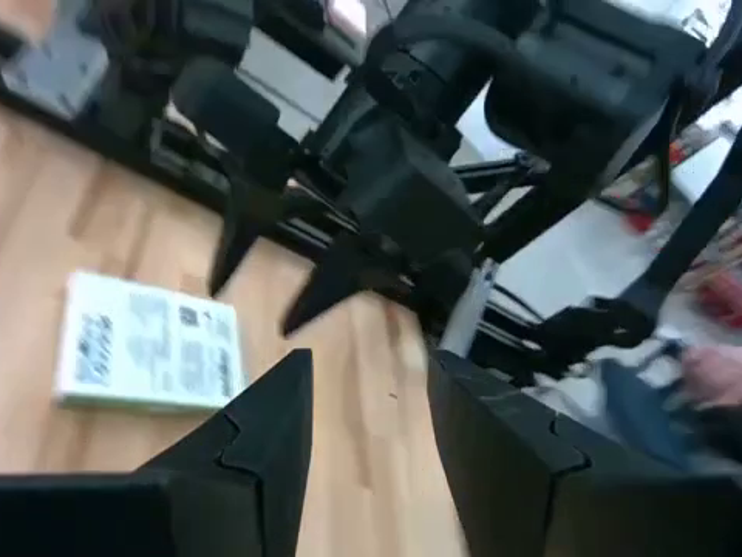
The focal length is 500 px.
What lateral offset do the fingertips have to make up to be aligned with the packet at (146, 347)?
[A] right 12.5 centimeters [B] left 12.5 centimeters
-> [B] left 12.5 centimeters
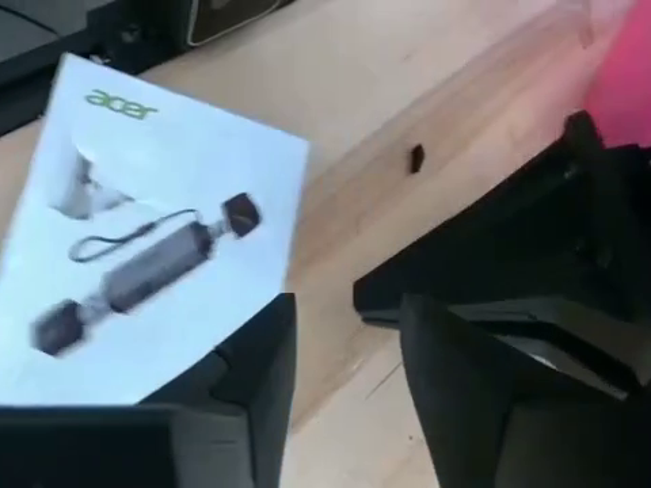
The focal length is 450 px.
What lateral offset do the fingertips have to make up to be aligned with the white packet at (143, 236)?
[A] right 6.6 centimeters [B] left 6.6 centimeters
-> [B] left 6.6 centimeters
